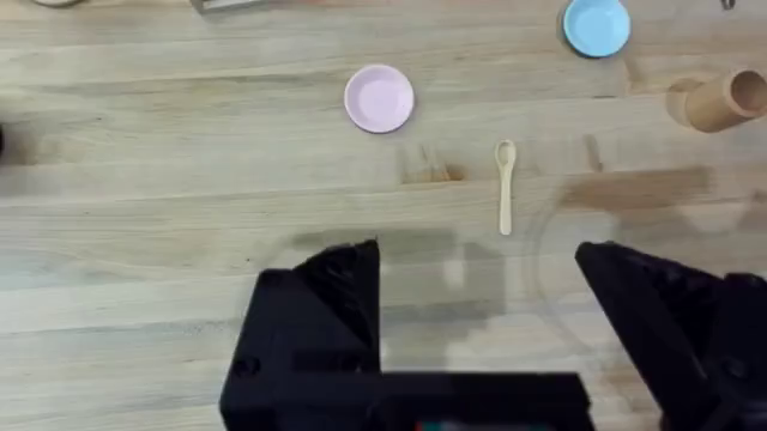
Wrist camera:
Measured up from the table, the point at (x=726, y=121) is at 3.5 cm.
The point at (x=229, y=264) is 0.0 cm above the table.
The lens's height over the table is 49.3 cm.
